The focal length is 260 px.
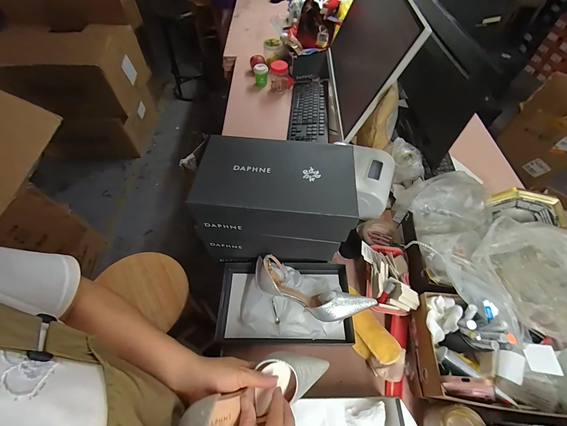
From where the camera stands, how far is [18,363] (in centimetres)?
18.6

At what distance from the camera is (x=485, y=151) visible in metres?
0.886

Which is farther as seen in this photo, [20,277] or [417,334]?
[417,334]

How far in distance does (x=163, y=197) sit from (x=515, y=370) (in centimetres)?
172.1

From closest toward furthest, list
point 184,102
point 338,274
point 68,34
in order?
1. point 338,274
2. point 68,34
3. point 184,102

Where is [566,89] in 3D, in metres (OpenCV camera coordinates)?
(1.712, -0.746, 1.591)

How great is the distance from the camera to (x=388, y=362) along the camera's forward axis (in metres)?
0.531

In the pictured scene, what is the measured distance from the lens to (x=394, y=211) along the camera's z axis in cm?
79.4

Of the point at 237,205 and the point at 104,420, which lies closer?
the point at 104,420

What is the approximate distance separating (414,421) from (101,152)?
1881mm

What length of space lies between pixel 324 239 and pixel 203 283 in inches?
41.03

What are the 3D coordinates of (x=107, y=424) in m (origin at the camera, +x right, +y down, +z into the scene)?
(-0.145, 0.174, 0.216)

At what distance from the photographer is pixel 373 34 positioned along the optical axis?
3.431ft

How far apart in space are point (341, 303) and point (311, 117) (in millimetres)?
716

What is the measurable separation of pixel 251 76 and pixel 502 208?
1.034 meters

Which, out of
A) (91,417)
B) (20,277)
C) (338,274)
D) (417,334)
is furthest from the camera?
(338,274)

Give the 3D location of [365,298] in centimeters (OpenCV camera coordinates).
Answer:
(17.5, 18.2, 56.2)

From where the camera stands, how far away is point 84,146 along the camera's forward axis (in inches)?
59.94

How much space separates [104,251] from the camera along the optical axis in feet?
4.322

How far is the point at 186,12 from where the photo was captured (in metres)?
1.623

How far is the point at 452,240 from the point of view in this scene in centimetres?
58.6

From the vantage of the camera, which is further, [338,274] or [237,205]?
[338,274]

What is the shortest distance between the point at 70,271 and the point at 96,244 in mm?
1204
